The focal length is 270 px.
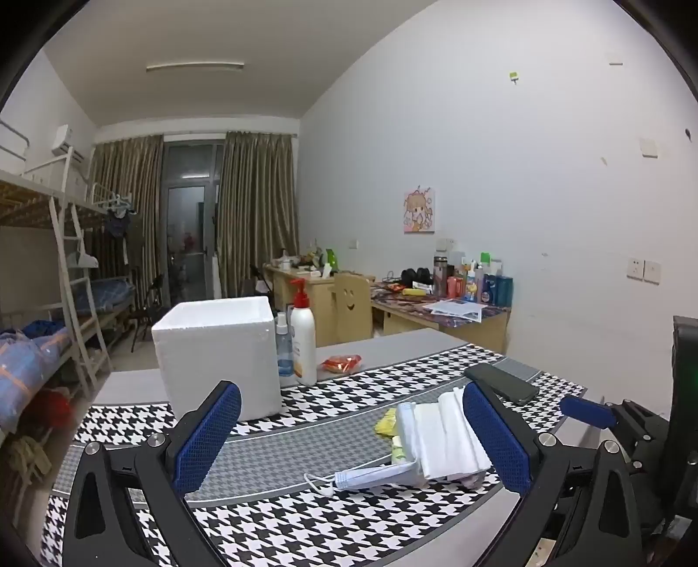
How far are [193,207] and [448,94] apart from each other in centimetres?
348.2

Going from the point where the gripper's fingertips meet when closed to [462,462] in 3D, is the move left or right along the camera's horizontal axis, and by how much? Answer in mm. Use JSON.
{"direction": "right", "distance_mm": 116}

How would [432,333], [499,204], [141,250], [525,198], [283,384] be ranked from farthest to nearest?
[141,250] → [499,204] → [525,198] → [432,333] → [283,384]

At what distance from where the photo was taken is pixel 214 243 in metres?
3.436

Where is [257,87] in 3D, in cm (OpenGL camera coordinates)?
(-117.9, 272.1, -240.3)

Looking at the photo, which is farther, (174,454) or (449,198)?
(449,198)

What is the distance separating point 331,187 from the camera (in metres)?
2.768

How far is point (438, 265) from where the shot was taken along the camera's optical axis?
1365mm

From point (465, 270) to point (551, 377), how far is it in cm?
94.9

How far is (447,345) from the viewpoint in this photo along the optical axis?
27.00 inches

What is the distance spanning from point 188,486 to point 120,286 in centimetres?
365.6

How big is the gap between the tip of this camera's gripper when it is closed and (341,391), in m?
0.357

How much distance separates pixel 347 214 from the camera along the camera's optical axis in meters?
2.507

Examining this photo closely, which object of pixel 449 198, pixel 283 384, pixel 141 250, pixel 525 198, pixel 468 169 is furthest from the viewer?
pixel 141 250

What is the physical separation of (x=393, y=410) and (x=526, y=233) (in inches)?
44.71

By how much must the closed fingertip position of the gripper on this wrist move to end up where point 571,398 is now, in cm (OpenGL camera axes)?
(17.8, -4.2, -2.1)

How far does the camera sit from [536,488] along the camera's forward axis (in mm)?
44

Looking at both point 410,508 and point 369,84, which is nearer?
point 410,508

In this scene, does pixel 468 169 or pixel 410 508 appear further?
pixel 468 169

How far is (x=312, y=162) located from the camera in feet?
10.391

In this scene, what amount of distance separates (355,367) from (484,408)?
466mm

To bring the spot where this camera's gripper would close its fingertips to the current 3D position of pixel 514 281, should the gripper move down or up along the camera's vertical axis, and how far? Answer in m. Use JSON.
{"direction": "up", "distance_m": 0.145}

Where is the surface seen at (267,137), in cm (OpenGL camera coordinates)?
(-124.8, 248.4, -333.0)

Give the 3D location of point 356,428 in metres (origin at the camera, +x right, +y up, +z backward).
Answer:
(0.008, -0.181, -0.359)

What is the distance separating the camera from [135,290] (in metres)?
2.763

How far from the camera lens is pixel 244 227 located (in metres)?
3.462

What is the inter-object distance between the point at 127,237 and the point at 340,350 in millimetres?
3250
